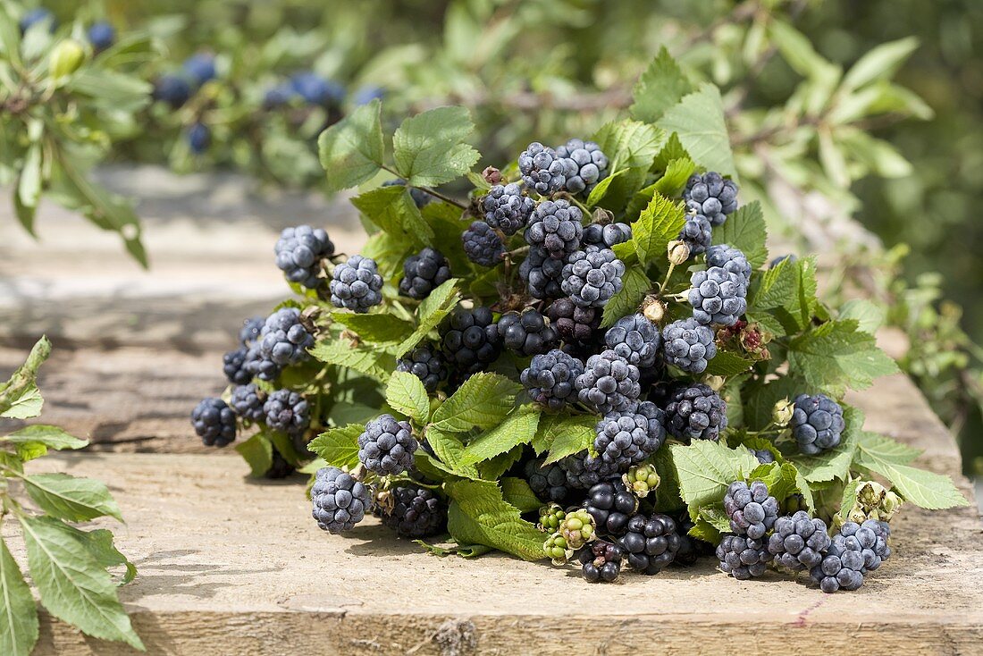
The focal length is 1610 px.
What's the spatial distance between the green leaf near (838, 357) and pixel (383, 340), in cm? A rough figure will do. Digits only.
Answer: 12
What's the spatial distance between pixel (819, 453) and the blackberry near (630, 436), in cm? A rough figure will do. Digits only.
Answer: 6
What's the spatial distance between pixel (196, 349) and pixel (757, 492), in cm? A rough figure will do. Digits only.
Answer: 24
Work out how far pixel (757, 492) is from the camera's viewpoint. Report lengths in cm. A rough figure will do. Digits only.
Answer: 40
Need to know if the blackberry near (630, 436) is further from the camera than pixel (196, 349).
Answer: No
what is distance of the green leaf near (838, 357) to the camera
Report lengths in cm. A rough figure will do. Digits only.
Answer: 43
